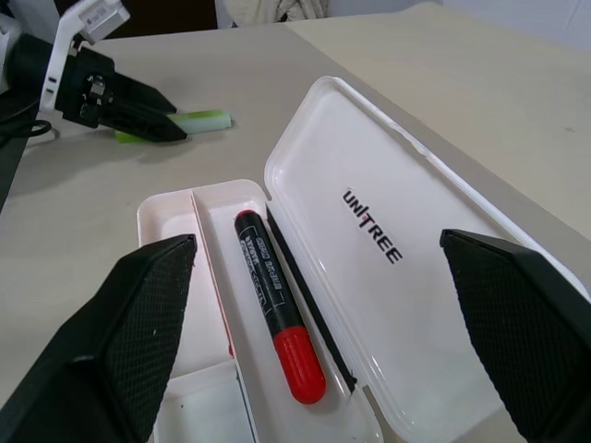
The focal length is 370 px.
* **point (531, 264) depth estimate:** 6.9 centimeters.
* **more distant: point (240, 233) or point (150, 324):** Point (240, 233).
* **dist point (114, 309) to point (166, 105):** 26.1 centimeters.
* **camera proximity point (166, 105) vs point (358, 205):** Point (358, 205).
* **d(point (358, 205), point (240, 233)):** 6.0 centimeters.
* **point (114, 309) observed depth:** 6.0 centimeters.
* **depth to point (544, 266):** 6.8 centimeters.
